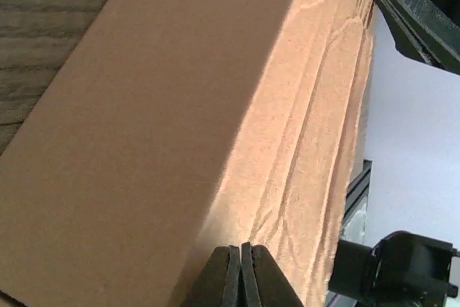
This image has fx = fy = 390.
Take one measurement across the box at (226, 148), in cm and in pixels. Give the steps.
Actual span ~ 12.9 cm
Endpoints: (78, 45), (339, 226)
Span in the image = sqrt((339 - 78)**2 + (226 - 45)**2) = 318 px
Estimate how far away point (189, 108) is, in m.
0.12
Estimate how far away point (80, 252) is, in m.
0.10
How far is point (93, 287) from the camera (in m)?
0.10
